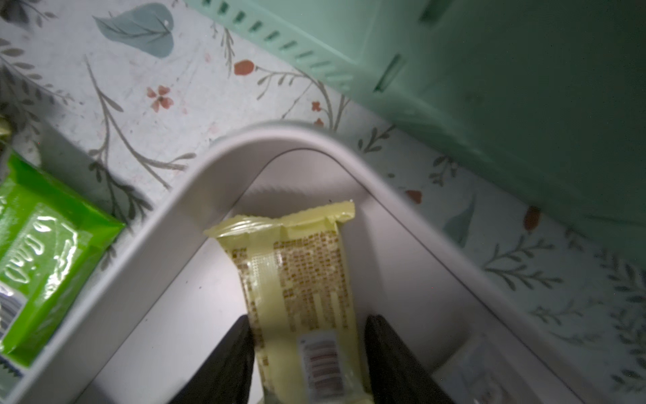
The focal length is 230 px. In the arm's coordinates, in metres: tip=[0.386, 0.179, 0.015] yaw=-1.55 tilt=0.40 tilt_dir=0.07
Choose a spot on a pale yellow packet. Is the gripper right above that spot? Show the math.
Pale yellow packet: pixel (303, 279)
Spot straight below the gripper: (314, 326)
Gap right in the picture ≈ -0.003 m
Gap up in the picture ≈ 0.025 m
Picture right, in the arm's axes = (cos(yaw), sin(yaw)) = (cos(-1.55), sin(-1.55)) = (0.021, -1.000)
Picture up, in the arm's axes = (-sin(yaw), cos(yaw)) = (1.000, 0.021)
Move = gap right × picture right + gap up × picture up = -0.003 × (0.021, -1.000) + 0.025 × (1.000, 0.021) = (0.025, 0.004) m
Target = tip + move = (0.386, 0.179) + (0.025, 0.004) = (0.411, 0.183) m
Length of the move = √(0.025² + 0.004²) = 0.025 m
Lined up (within 0.02 m)? 0.025 ≥ 0.02, so no
